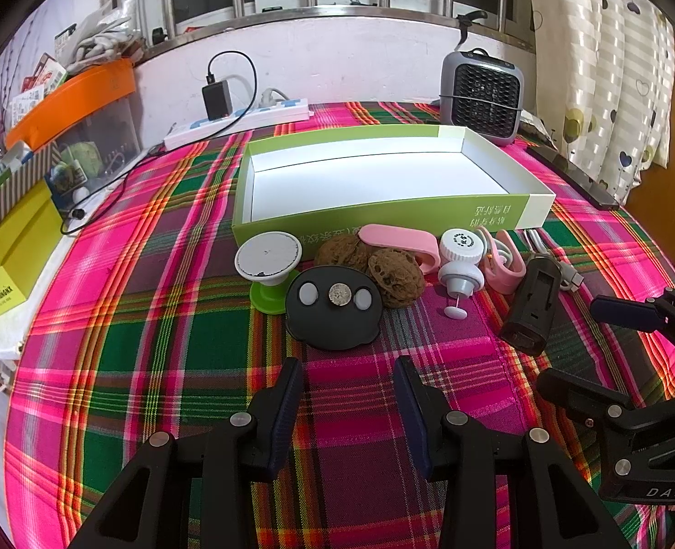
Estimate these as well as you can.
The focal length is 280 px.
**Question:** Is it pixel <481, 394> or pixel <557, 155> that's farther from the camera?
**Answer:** pixel <557, 155>

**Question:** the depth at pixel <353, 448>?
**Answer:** roughly 100 mm

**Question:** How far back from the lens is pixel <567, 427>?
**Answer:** roughly 90 mm

